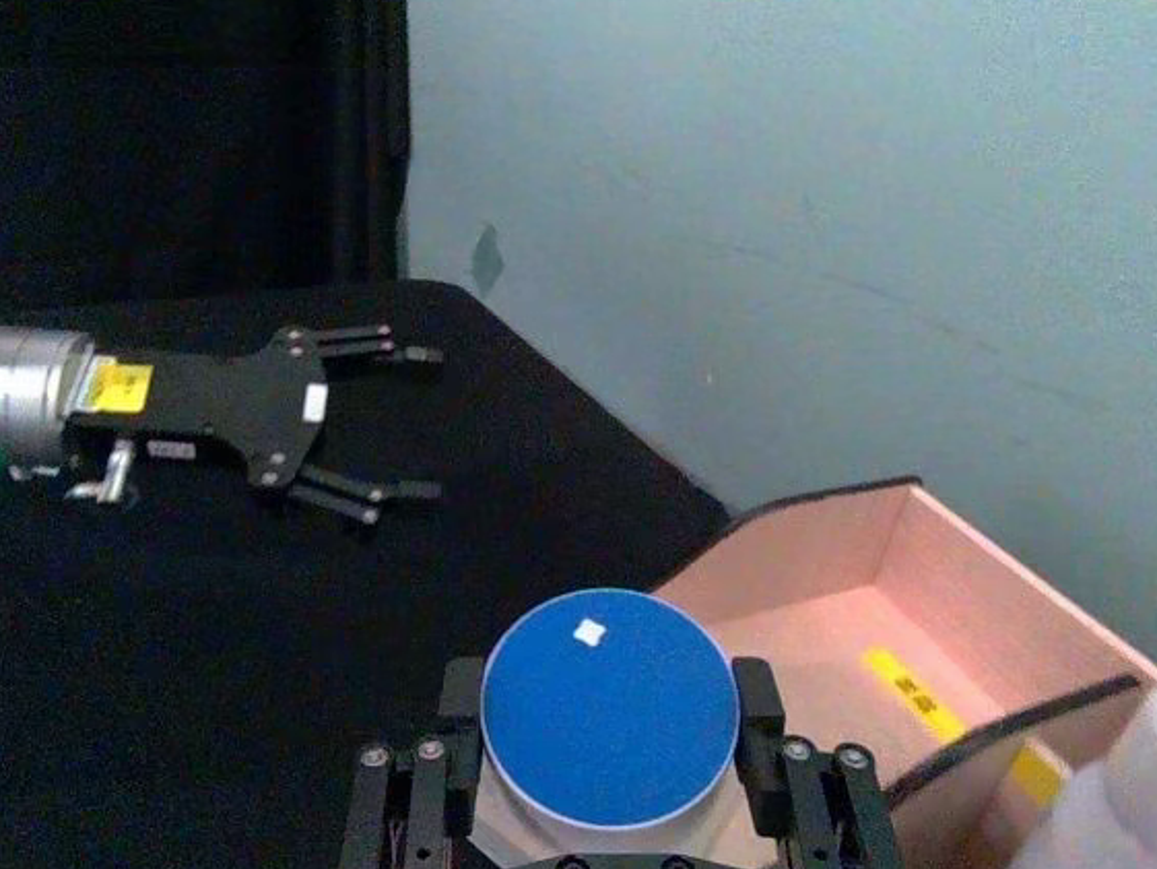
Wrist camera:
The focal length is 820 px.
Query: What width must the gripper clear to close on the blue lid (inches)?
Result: ~1.8 inches
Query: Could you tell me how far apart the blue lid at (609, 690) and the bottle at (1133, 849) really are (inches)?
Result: ~4.7 inches
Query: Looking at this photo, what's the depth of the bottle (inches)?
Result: ~6.6 inches
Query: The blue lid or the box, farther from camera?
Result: the box
